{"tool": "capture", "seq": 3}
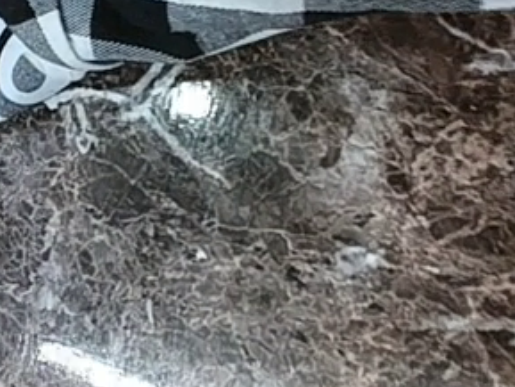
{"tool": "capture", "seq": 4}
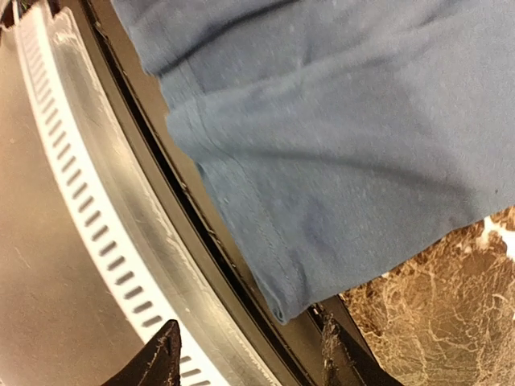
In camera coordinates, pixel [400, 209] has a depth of 12.3 centimetres.
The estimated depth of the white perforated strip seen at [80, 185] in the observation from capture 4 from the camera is 15.9 centimetres.
